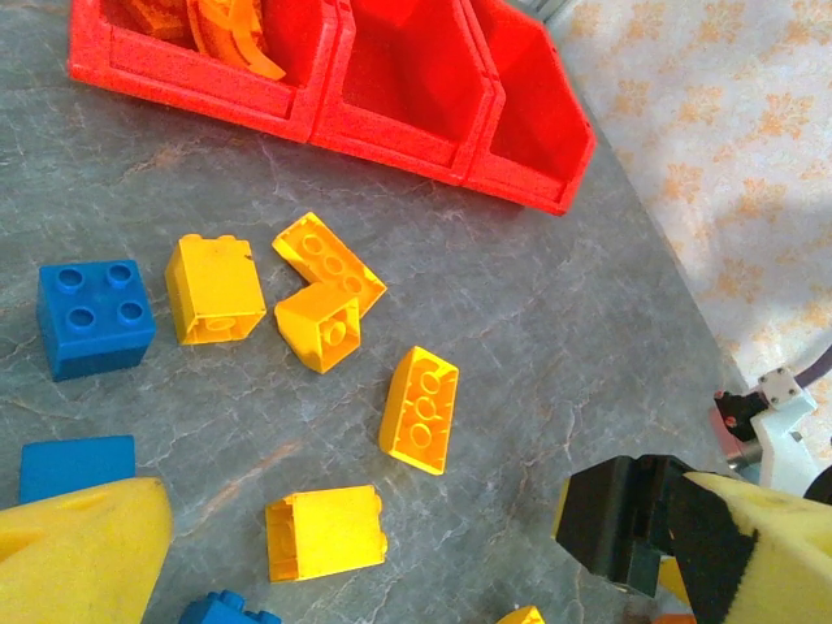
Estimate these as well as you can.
**Scanning upward from the bottom edge of the image, which of the yellow lego @ (325, 532) or the yellow block @ (414, 434) do you hit first?**
The yellow lego.

**If paper is unrolled rightward across the image from beyond both, which of the blue brick @ (59, 467) or the yellow block @ (414, 434) vanishes under it second?**
The yellow block.

**Passing an item from the spot of the yellow lego @ (325, 532) to the spot of the blue brick @ (59, 467), which image direction does it move: left or right?**
Left.

**When painting this scene from back to front, would the yellow block @ (414, 434) be painted after the blue brick @ (59, 467)?**
No.

**If the yellow block @ (414, 434) and the blue lego @ (96, 324) traded places in a tray, with the blue lego @ (96, 324) moving to where the yellow block @ (414, 434) is, which way in the image would the blue lego @ (96, 324) move, right or left?**
Right.

**If I drag the blue lego @ (96, 324) straight away from the yellow lego @ (325, 532), which way does it move in the image, left or right?**
Left.

